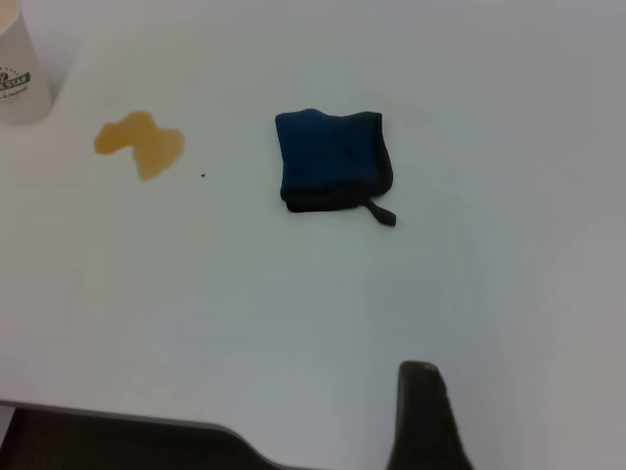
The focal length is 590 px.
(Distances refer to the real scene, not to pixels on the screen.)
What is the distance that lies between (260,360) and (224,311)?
5.6 cm

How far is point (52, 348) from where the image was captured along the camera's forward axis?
507 millimetres

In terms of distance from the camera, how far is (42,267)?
54.9 centimetres

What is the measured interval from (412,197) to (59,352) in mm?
343

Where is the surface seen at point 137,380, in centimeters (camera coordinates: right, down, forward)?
(-13.9, 11.4, 48.8)

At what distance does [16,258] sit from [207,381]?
0.735ft

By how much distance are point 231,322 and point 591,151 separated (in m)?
0.39

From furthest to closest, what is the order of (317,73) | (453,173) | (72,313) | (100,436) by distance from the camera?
(317,73)
(453,173)
(72,313)
(100,436)

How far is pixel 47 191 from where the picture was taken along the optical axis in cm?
59.6

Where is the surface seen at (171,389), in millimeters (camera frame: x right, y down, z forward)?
(-110, 120, 482)

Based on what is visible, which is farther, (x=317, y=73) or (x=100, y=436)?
(x=317, y=73)

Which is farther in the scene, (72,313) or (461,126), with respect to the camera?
(461,126)

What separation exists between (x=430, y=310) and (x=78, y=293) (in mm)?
310

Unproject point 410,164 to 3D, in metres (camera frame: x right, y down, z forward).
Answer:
(0.102, -0.074, 0.590)

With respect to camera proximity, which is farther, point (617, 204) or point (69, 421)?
point (617, 204)

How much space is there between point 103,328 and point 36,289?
3.08 inches

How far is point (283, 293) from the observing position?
522 millimetres

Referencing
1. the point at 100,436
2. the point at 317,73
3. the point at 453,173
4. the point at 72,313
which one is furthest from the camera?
the point at 317,73

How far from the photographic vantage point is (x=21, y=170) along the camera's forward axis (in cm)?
61.2

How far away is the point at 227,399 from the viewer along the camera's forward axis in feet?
1.56

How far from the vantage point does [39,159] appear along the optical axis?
619 millimetres

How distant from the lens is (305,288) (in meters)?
0.52

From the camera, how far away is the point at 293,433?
0.46 metres
